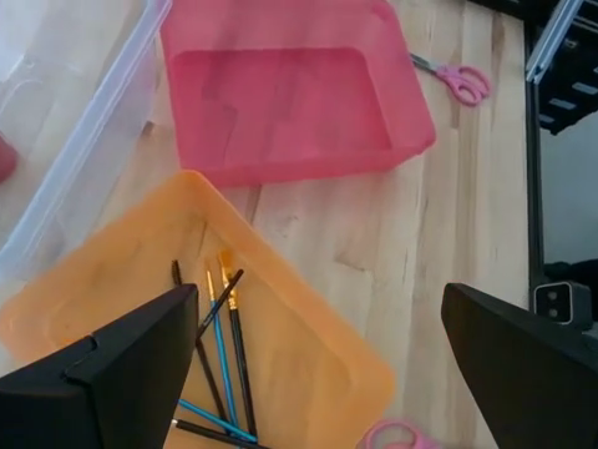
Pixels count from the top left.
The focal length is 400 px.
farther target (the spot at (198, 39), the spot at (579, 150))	the spot at (579, 150)
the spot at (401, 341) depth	40.3 centimeters
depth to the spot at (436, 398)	39.4 centimeters
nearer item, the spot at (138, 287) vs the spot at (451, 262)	the spot at (138, 287)
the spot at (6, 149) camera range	34.2 centimeters
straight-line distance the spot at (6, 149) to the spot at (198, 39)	21.9 centimeters
